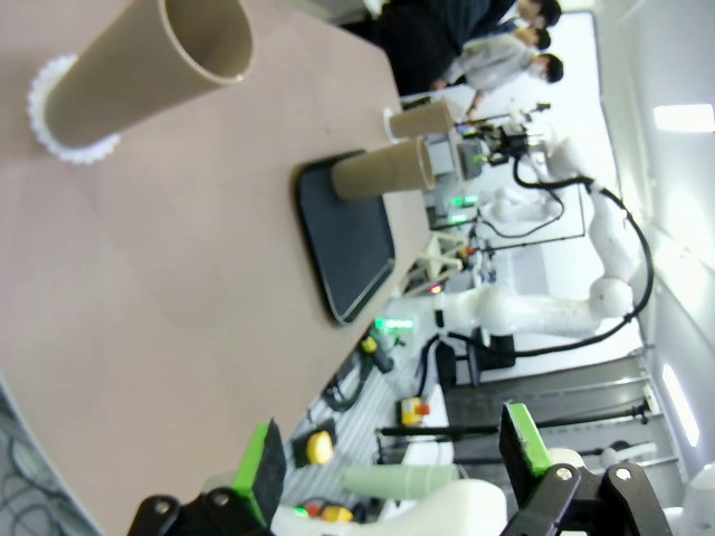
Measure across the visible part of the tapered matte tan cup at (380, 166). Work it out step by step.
True span ≈ 6.8 cm
Edges: (376, 151), (387, 192)
Apparent span = √((387 − 376)² + (192 − 151)²) = 42 px
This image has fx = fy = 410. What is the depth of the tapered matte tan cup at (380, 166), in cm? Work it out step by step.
Depth = focal length × true span ÷ apparent span = 410 × 6.8 ÷ 42 = 66.4 cm
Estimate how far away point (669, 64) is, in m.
2.383
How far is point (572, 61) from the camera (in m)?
3.168
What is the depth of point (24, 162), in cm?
21.6
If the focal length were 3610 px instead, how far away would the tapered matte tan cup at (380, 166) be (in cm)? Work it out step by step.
Depth = focal length × true span ÷ apparent span = 3610 × 6.8 ÷ 42 = 584.5 cm
